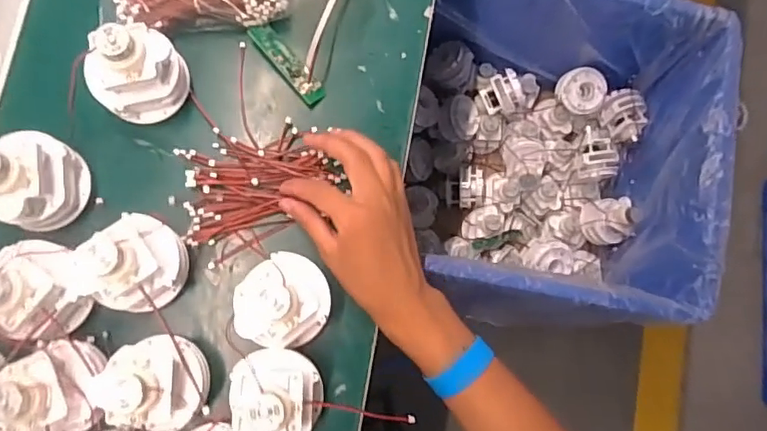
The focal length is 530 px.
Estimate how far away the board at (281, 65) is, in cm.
45.5
